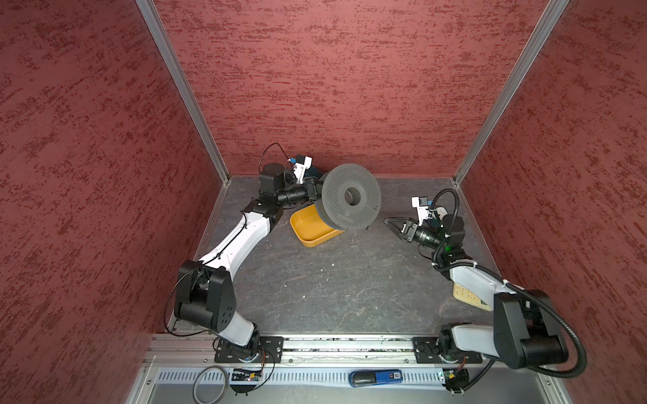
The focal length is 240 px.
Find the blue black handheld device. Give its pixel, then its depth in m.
(356, 378), 0.668 m
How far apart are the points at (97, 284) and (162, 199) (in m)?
0.305
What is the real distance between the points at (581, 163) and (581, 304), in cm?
38.0
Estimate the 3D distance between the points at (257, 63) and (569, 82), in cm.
95.1
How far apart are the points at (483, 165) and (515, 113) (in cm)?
25.4
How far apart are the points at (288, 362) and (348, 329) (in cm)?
20.8
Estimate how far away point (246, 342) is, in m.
0.643
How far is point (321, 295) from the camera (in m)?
0.870
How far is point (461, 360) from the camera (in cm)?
73.7
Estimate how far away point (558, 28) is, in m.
0.717
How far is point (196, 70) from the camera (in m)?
0.875
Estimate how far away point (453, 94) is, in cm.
93.3
